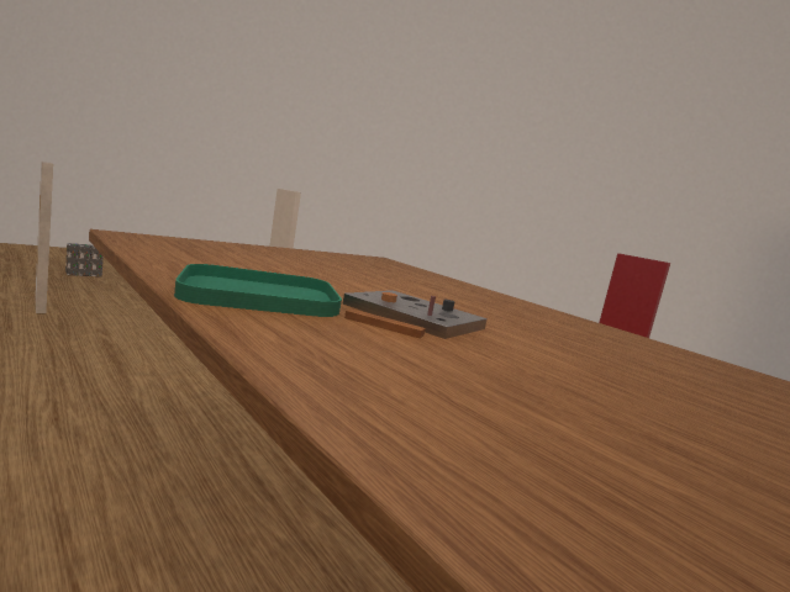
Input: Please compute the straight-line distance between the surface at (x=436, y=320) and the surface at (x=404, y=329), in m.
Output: 0.07
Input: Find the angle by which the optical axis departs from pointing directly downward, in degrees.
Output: 80
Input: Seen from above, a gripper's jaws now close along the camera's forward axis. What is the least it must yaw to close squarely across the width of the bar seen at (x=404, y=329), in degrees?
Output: 20
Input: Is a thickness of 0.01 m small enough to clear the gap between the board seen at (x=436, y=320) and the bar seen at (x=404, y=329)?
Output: yes
